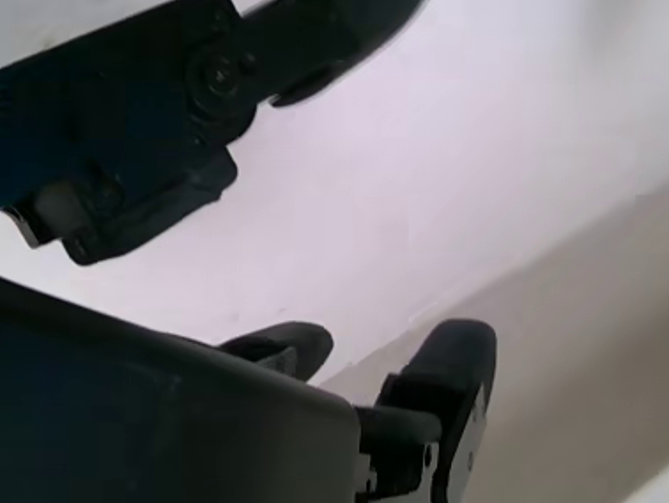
[request] Give me the direct distance from the point at column 372, row 238 to the point at column 615, row 197. I need it in cm.
[reply] 33cm
[request] From where this photo was taken, how far away is the point at column 615, row 197, in cm?
[reply] 70cm
[request] How far into the scene is the point at column 342, row 123, counting from the camera, in cm?
[reply] 40cm
[request] Give me the depth of the point at column 524, row 394. I need it in cm.
[reply] 71cm
[request] Can you estimate how far the point at column 636, row 133 is from the point at column 524, row 394, in cm?
[reply] 27cm
